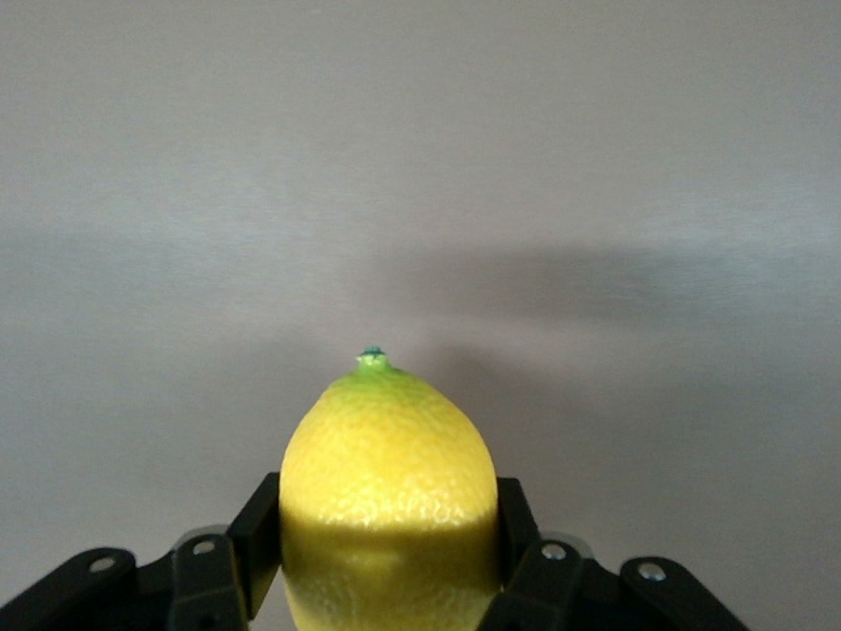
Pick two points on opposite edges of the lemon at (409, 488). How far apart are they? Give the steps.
Actual span: about 5.8 cm
Edge pixels: (279, 493), (496, 486)
Span in the image = sqrt((496 - 279)^2 + (493 - 486)^2) = 217 px
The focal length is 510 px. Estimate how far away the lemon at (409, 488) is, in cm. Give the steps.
Depth = focal length * actual span / span in the image = 510 * 5.8 / 217 = 13.6 cm
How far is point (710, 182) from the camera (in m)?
0.209
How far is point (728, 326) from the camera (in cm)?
21.6
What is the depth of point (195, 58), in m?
0.205
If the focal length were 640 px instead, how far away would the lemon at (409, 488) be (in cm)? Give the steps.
Depth = focal length * actual span / span in the image = 640 * 5.8 / 217 = 17.1 cm
